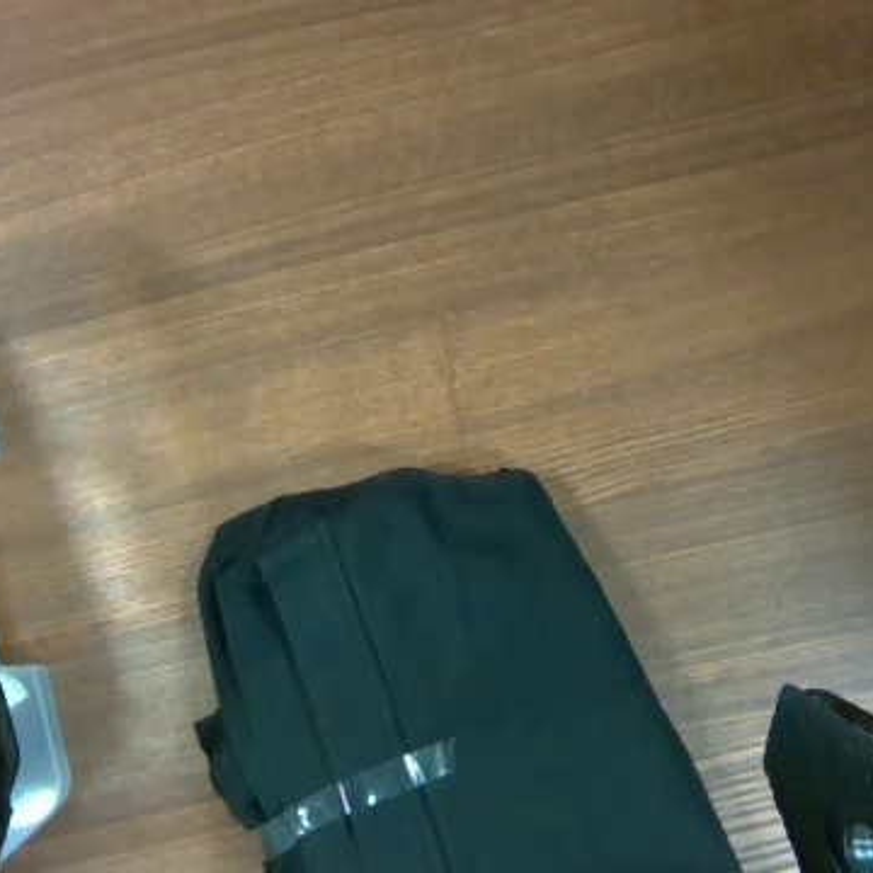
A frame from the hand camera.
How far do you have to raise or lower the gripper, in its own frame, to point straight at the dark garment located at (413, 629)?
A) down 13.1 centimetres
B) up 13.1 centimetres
A
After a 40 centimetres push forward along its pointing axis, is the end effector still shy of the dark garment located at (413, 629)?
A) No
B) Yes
A
